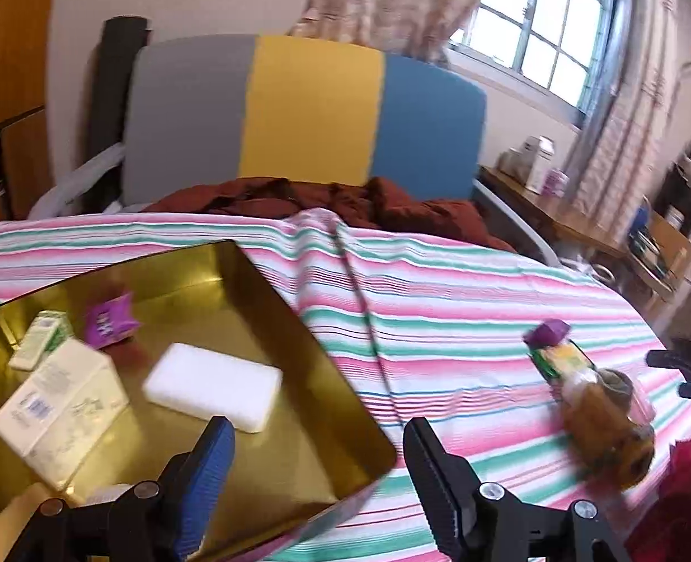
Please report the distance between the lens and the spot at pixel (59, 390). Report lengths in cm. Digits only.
16
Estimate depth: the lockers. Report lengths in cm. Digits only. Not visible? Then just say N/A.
N/A
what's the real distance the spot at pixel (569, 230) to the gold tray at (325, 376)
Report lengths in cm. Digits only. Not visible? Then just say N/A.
109
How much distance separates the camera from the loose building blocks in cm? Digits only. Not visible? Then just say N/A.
N/A
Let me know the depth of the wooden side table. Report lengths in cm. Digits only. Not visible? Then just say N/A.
107
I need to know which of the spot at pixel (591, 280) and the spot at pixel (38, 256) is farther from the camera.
spot at pixel (591, 280)
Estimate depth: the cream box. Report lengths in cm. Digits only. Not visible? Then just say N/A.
15
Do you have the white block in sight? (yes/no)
yes
